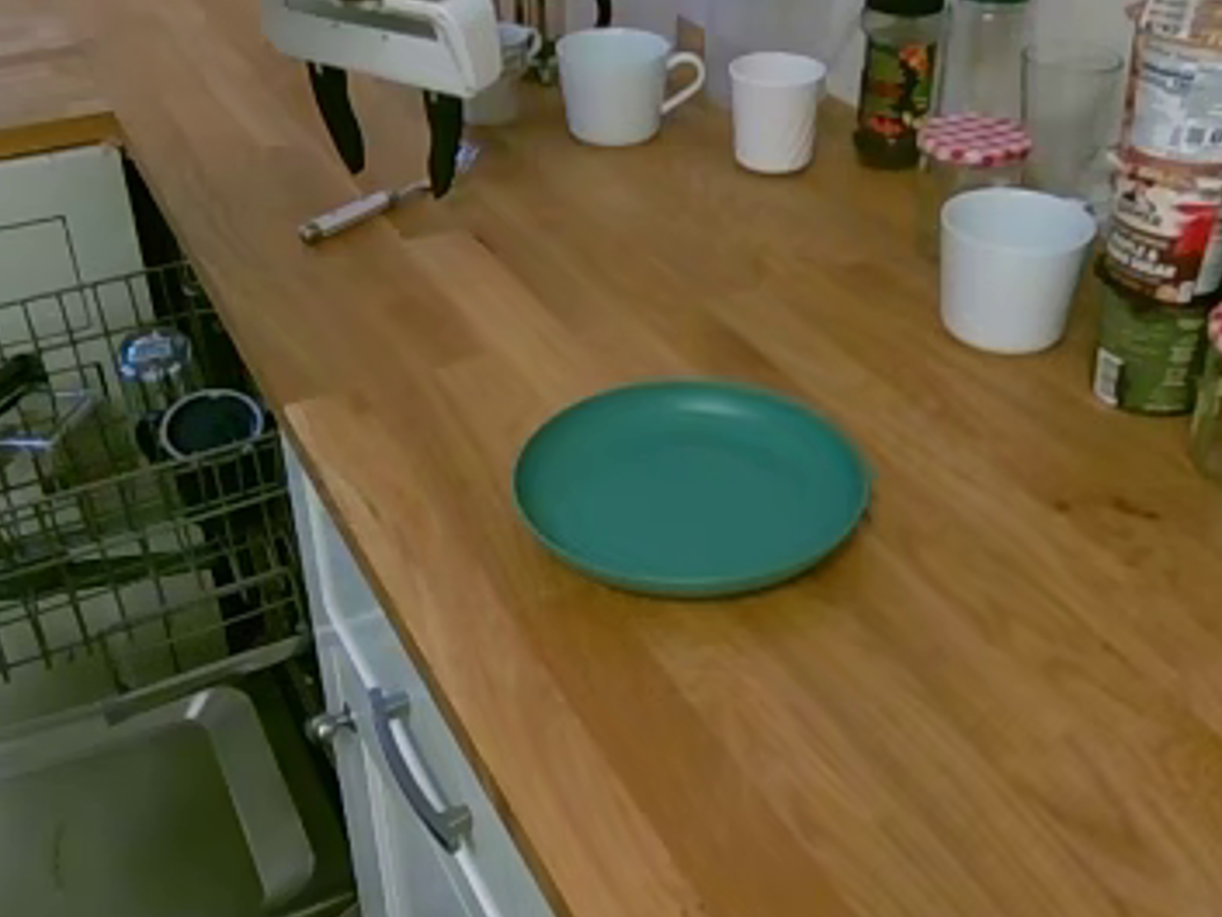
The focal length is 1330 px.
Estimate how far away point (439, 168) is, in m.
1.025
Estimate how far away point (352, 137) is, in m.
1.063
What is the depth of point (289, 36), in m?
1.017
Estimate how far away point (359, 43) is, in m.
0.983
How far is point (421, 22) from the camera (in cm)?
94.4
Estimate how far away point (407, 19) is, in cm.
94.8
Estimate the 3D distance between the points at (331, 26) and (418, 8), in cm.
10.0
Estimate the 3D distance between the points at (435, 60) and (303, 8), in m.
0.124
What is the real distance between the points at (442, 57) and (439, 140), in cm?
7.6
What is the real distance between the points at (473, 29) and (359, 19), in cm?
9.8
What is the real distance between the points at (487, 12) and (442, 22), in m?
0.040
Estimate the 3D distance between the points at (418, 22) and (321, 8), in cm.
9.2
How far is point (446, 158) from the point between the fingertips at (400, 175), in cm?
6.1
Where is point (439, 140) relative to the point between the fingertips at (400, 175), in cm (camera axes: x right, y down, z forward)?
4.0, -1.5, -6.1
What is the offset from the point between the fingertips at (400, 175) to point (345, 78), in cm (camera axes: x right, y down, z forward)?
-3.7, -6.9, -3.2
